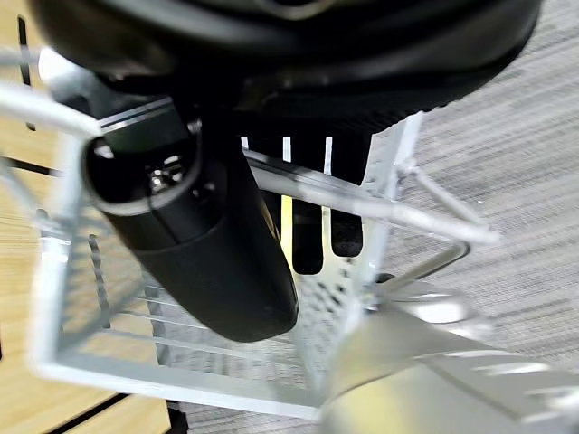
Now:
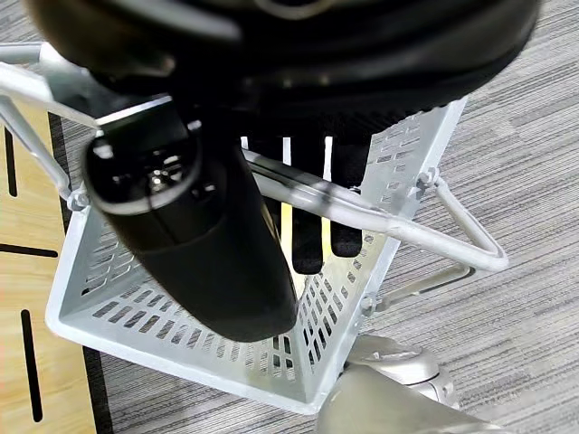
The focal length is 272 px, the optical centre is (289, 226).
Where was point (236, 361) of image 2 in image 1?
hidden
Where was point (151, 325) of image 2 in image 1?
hidden
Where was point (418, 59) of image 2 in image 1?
on the gripper
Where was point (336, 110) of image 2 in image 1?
on the gripper
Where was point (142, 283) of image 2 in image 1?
hidden
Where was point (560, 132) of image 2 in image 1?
out of view
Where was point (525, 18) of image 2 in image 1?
on the gripper
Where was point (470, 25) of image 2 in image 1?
on the gripper
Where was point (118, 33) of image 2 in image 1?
on the gripper
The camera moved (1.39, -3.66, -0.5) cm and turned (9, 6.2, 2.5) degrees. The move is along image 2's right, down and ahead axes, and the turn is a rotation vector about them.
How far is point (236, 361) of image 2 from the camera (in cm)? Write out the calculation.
Match in image 1: hidden, so can't triangulate
Depth by eye ~ 27.1 cm
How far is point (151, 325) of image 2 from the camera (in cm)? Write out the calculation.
Match in image 1: hidden, so can't triangulate
Depth by eye ~ 27.0 cm
